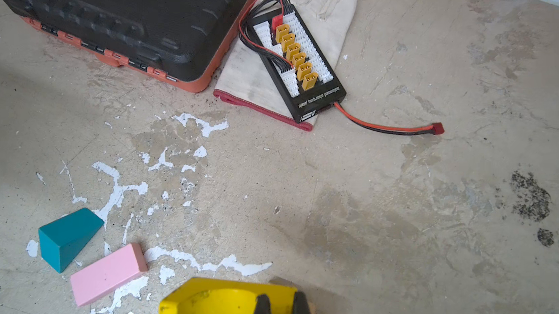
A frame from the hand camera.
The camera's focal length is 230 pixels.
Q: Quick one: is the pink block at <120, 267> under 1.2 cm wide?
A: no
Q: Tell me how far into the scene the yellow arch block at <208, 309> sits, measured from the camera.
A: 9.1 cm
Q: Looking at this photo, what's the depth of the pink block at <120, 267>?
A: 21.7 cm
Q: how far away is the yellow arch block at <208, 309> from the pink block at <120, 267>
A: 17.6 cm
